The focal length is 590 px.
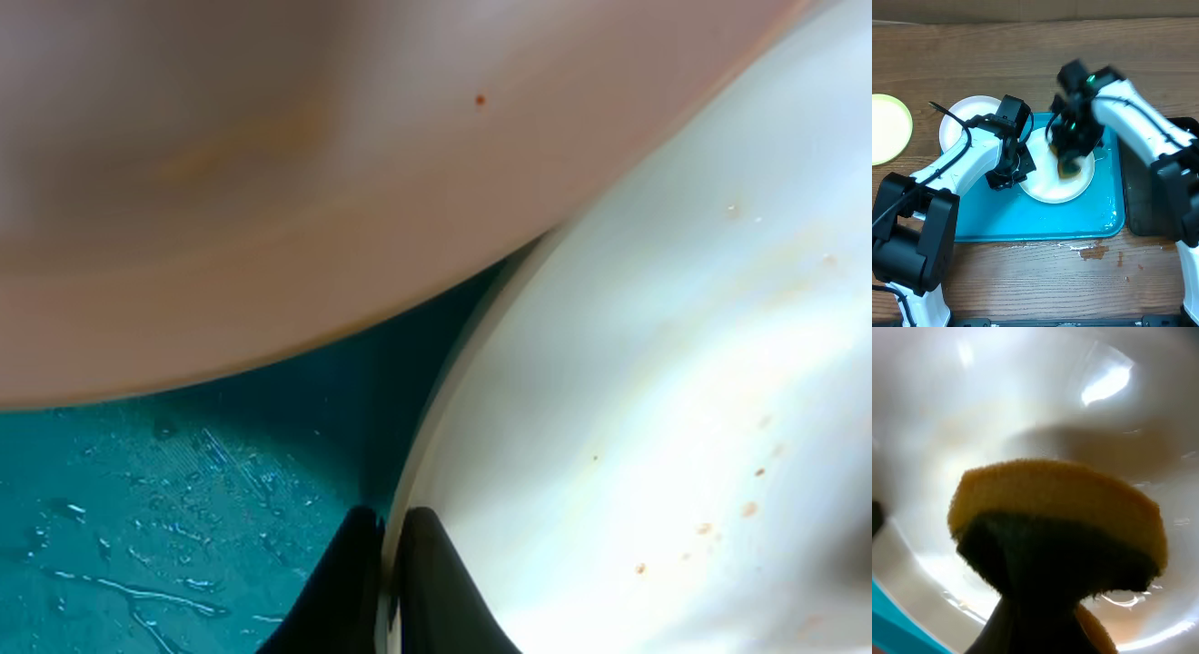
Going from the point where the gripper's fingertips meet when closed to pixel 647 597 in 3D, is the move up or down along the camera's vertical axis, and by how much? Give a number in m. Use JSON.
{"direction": "down", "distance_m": 0.020}

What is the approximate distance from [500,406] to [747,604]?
0.256 feet

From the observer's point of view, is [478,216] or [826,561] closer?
[478,216]

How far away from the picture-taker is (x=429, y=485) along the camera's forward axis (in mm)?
98

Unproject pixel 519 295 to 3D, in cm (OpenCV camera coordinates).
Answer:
(1.2, -0.5, 8.7)

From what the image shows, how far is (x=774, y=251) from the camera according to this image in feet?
0.31

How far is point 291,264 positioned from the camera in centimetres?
6.8

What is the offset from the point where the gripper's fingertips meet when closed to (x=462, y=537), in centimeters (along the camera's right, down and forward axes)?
(1.3, 0.3, 0.9)

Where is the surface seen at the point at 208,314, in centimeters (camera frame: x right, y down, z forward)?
(-2.6, -0.1, 6.5)

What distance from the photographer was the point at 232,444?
3.60 inches

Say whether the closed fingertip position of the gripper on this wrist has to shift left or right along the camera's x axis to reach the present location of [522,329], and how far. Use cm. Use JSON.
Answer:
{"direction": "right", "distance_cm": 2.1}

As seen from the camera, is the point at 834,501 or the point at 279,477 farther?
the point at 834,501

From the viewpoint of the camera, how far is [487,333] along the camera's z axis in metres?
0.09

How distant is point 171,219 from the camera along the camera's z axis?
0.229 ft

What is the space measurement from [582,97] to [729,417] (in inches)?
2.58

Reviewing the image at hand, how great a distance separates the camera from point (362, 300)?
0.211 ft

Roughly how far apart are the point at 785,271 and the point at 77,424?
11.1 centimetres

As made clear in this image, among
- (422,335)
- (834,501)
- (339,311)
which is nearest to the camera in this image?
(339,311)

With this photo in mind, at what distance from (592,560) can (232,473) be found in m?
0.07

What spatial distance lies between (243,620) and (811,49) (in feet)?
0.42

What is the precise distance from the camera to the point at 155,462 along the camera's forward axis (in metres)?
0.09

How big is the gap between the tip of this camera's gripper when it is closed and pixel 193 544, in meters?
0.03

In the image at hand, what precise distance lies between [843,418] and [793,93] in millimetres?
61

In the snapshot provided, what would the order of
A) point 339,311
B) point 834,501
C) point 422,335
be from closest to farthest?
point 339,311, point 422,335, point 834,501

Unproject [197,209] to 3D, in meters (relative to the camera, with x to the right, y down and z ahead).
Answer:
(-0.029, -0.014, 0.070)

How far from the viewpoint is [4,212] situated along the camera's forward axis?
67 millimetres

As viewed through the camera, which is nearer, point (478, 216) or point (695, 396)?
point (478, 216)
